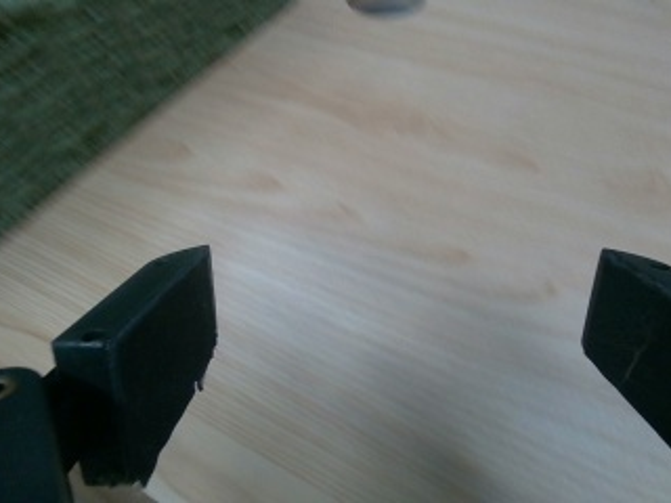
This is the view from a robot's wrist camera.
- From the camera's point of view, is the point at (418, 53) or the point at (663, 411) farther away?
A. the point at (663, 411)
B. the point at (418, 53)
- B
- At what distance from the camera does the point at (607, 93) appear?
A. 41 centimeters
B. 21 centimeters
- B
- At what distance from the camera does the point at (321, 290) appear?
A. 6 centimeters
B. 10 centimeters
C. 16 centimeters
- C
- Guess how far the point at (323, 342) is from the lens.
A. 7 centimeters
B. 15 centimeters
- B
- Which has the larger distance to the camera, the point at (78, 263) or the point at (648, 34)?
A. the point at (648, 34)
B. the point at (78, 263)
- A
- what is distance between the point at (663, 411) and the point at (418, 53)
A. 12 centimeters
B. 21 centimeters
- B
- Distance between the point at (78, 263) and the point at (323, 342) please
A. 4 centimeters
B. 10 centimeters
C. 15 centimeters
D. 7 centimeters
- B
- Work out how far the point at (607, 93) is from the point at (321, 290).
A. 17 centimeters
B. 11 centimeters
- A
